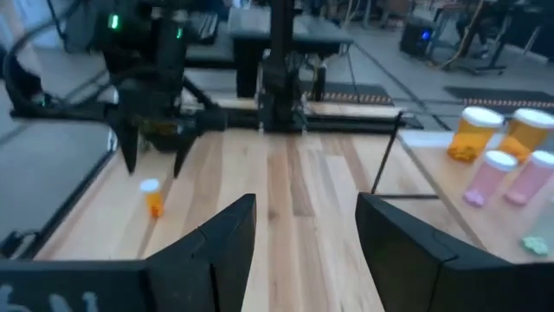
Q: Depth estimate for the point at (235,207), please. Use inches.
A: 3.6 inches
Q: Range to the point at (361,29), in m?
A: 5.564 meters
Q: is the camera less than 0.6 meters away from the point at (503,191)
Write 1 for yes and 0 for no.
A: 1
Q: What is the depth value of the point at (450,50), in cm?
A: 442.7 centimeters
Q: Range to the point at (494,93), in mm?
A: 3598 millimeters
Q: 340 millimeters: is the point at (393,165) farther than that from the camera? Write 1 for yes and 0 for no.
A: 1
